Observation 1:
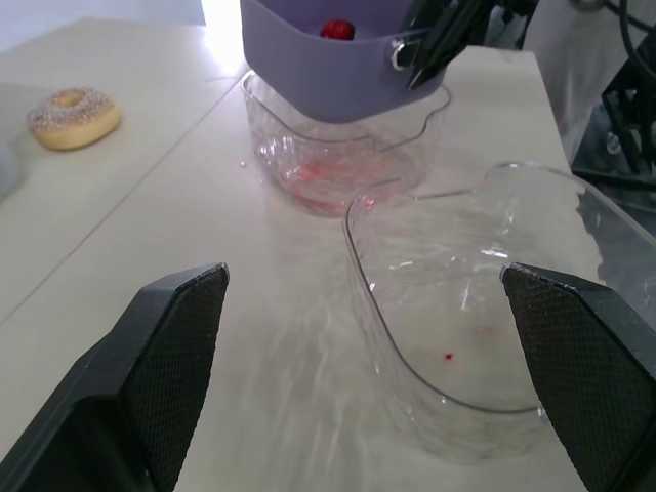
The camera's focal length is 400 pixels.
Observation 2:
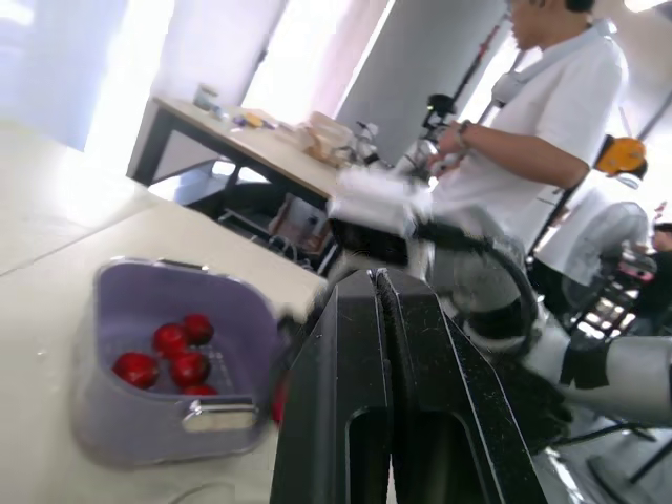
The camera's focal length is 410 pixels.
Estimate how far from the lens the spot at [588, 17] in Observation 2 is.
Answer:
About 94.1 centimeters.
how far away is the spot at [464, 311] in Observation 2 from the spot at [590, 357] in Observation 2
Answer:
Around 13.7 centimeters.
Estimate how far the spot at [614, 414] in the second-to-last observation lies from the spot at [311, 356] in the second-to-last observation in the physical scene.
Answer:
It's about 18.7 centimeters.
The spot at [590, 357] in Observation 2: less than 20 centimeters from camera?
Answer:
no
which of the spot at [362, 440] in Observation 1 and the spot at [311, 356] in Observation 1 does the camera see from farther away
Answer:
The spot at [311, 356] in Observation 1 is further.
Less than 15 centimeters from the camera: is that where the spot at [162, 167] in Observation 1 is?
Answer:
no
